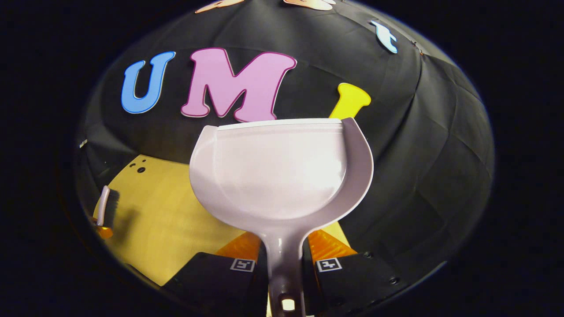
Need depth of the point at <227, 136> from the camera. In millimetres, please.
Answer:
174 millimetres.
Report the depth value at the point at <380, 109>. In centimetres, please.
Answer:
41 centimetres.
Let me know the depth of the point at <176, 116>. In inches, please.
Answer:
15 inches.
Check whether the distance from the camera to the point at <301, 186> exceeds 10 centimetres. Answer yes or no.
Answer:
Yes.
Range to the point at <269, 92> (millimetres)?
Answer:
359 millimetres.
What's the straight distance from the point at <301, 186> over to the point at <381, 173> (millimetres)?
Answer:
575 millimetres.
